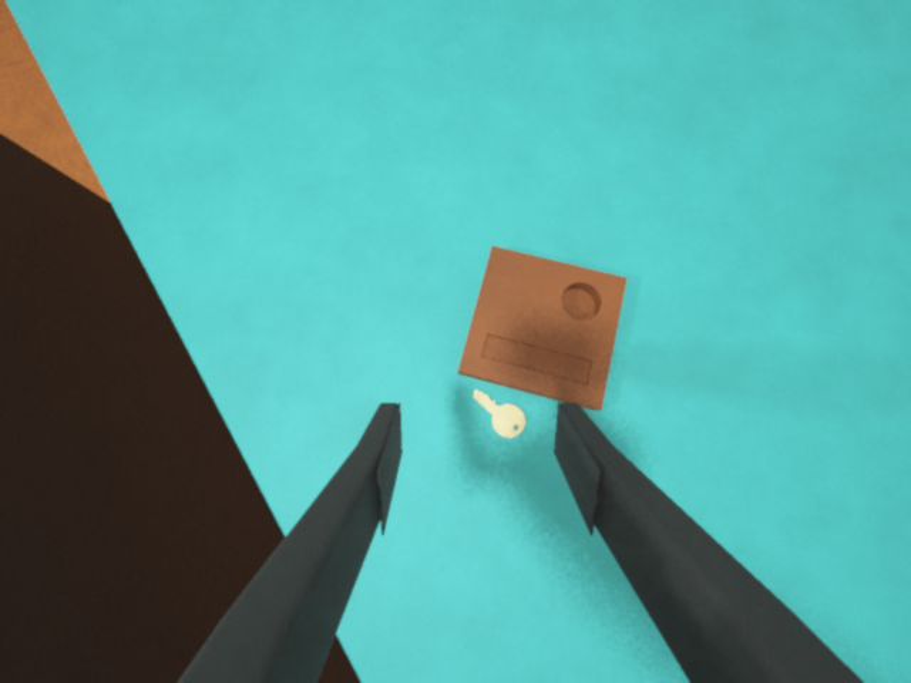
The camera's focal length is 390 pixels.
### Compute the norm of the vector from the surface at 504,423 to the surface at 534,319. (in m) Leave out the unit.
0.07

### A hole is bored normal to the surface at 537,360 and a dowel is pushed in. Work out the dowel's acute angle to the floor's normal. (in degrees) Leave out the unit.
0

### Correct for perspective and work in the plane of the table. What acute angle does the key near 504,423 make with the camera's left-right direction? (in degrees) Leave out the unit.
23

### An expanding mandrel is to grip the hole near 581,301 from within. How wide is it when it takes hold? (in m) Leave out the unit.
0.03

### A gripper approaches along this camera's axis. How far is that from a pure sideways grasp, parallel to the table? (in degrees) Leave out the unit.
78

